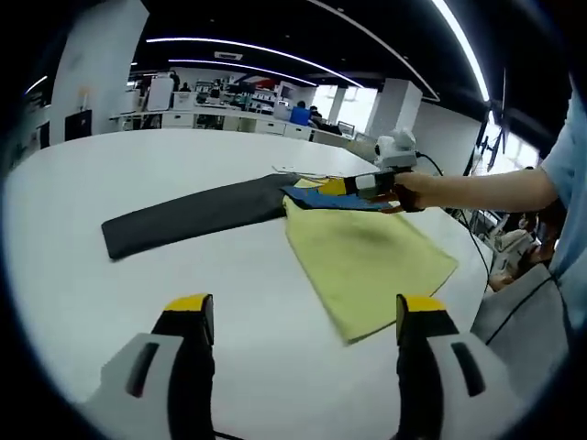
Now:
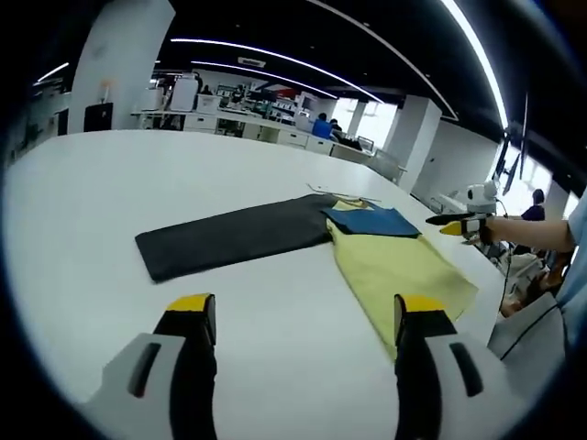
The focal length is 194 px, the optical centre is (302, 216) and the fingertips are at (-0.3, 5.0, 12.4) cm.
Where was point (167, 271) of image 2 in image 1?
[124, 249]
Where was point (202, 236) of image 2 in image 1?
[160, 217]
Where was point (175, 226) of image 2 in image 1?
[138, 211]
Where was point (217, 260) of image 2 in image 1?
[169, 238]
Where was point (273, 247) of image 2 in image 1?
[223, 223]
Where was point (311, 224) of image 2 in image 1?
[267, 200]
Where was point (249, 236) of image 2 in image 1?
[203, 215]
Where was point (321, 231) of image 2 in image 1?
[275, 206]
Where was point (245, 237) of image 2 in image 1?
[199, 216]
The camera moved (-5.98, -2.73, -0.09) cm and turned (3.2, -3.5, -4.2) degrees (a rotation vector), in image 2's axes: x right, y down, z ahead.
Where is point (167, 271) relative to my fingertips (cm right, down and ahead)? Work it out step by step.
Match in image 1: (124, 249)
Lens distortion: too large to triangulate
Depth ≈ 17.9 cm
Right of the camera ≈ -15.7 cm
Down from the camera ≈ 6.4 cm
From the fingertips = (right, down, depth) − fingertips = (-15.7, 6.4, 17.9) − (-0.3, 5.0, 12.4) = (-15.4, 1.4, 5.5) cm
Between the fingers? no
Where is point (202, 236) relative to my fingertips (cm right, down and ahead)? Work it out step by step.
Match in image 1: (160, 217)
Lens distortion: too large to triangulate
Depth ≈ 25.0 cm
Right of the camera ≈ -14.3 cm
Down from the camera ≈ 2.8 cm
From the fingertips = (right, down, depth) − fingertips = (-14.3, 2.8, 25.0) − (-0.3, 5.0, 12.4) = (-14.0, -2.2, 12.6) cm
Between the fingers? no
